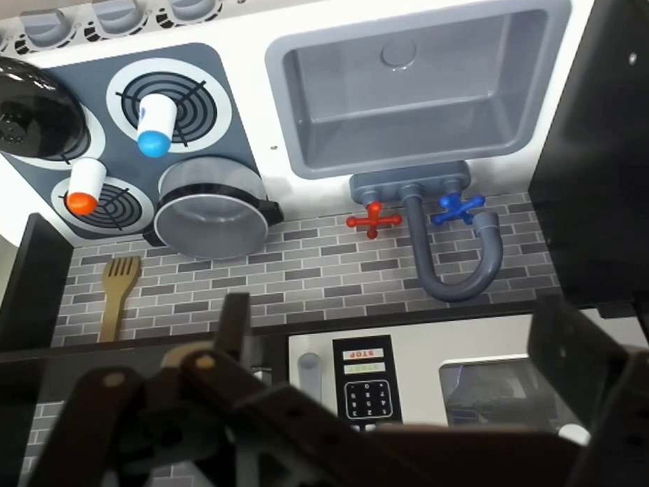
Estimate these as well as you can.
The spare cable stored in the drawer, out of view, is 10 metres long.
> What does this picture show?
It shows a toy kitchen playset viewed from above a robot's gripper.
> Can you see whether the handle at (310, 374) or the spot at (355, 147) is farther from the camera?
spot at (355, 147)
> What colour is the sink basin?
The sink basin is grey.
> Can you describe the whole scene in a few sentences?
A toy kitchen is seen from a gripper's camera, with a stove, a sink and a tap set against a grey brick-pattern backsplash. A pot, a dark rounded lid or pan and two small shakers sit on the stove, and a wooden fork rests nearby. Below is a toy microwave with a keypad, partly hidden by the dark gripper.
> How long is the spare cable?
The spare cable is 10 metres long.
